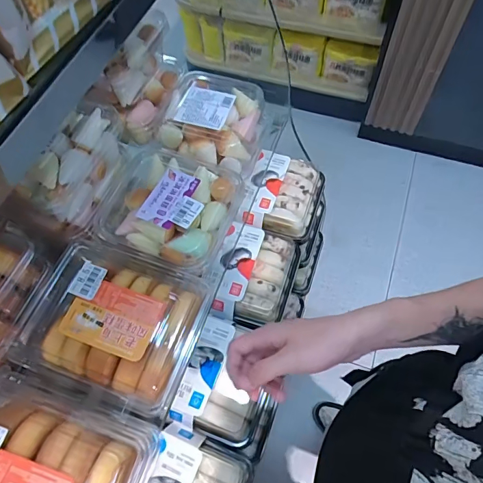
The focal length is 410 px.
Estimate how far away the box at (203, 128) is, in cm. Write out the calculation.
Opposite edges: (161, 120), (258, 151)
Real size ≈ 14.6 cm
Apparent size = sqrt((258 - 161)^2 + (151 - 120)^2) = 102 px
Distance = focal length * real size / apparent size = 410 * 14.6 / 102 = 58.7 cm
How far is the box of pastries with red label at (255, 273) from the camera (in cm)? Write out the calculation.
Opposite edges: (255, 226), (229, 320)
Real size ≈ 15.2 cm
Apparent size = sqrt((255 - 229)^2 + (320 - 226)^2) = 98 px
Distance = focal length * real size / apparent size = 410 * 15.2 / 98 = 63.6 cm
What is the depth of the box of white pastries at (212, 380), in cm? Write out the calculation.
Opposite edges: (247, 329), (204, 435)
Real size ≈ 15.9 cm
Apparent size = sqrt((247 - 204)^2 + (435 - 329)^2) = 114 px
Distance = focal length * real size / apparent size = 410 * 15.9 / 114 = 57.2 cm
